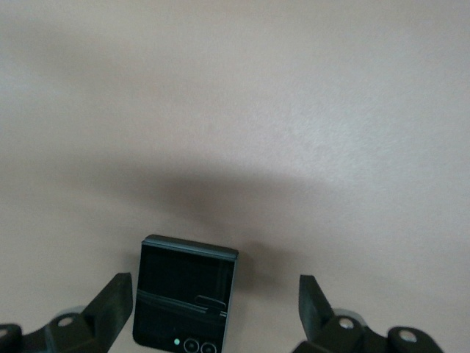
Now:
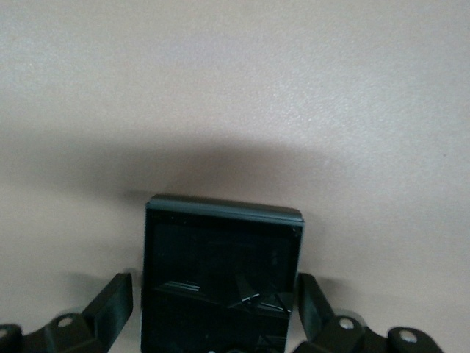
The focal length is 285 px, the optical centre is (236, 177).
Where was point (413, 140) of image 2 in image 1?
[310, 210]
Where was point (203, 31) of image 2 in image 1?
[182, 137]
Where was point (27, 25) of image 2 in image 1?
[80, 127]
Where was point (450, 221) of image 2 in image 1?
[334, 264]
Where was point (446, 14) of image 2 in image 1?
[327, 136]
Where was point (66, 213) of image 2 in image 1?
[92, 243]
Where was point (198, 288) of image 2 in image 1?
[169, 296]
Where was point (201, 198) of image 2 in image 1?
[177, 238]
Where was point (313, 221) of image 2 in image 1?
[247, 258]
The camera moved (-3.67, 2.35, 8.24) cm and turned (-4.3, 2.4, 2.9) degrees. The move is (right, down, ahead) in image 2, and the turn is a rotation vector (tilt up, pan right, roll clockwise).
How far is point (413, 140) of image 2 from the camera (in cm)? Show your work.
Same point in image 1: (310, 210)
Lens distortion: small
With the camera's turn undone = (310, 210) rotated by (4.3, -2.4, -2.9) degrees = (298, 185)
Parallax in x = 298 - 413 = -115 px
Pixels from centre = 298 - 236 = 62 px
Depth = (focal length * move right - pixels from centre * move ahead) / parallax = (285 * (-3.67) - 62 * 8.24) / (-115) = (-1045.95 - 510.88) / (-115) = -1556.83 / (-115) = 13.5 cm
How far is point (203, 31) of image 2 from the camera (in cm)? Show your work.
Same point in image 1: (182, 137)
Lens distortion: small
With the camera's turn undone = (182, 137) rotated by (4.3, -2.4, -2.9) degrees = (166, 118)
Parallax in y = 118 - 31 = 87 px
Pixels from centre = 118 - 177 = -59 px
Depth = (focal length * move down - pixels from centre * move ahead) / parallax = (285 * 2.35 - (-59) * 8.24) / 87 = (669.75 - (-486.16)) / 87 = 1155.91 / 87 = 13.3 cm
